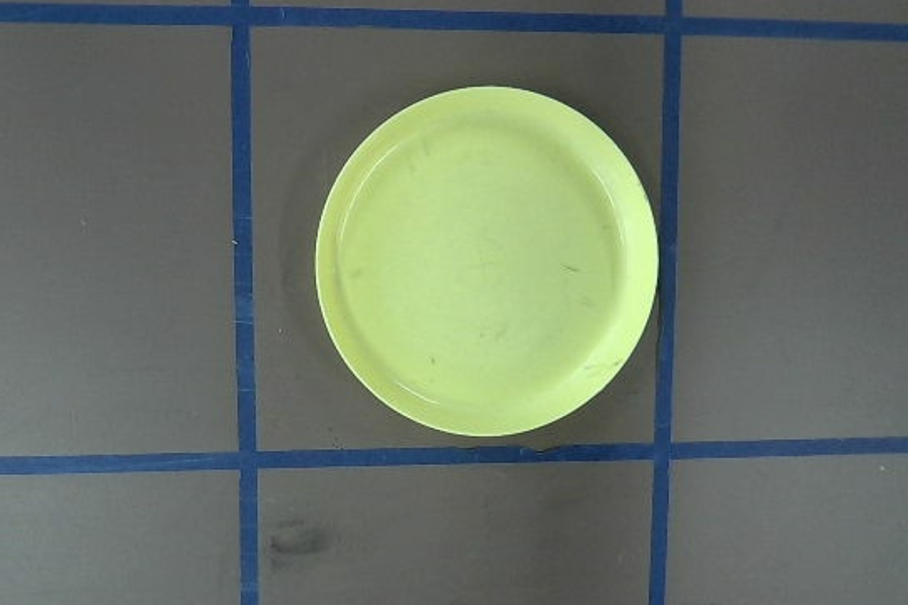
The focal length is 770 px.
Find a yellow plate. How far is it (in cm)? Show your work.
Position in the image: (489, 259)
Edge pixels: (486, 87), (486, 437)
Size in the image = 437 - 87 = 350 px
Real size ≈ 18.9 cm
Distance from the camera = focal length × real size / size in the image = 770 × 18.9 / 350 = 41.6 cm
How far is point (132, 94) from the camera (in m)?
0.41
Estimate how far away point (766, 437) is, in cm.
45.7
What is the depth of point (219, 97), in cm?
41.2
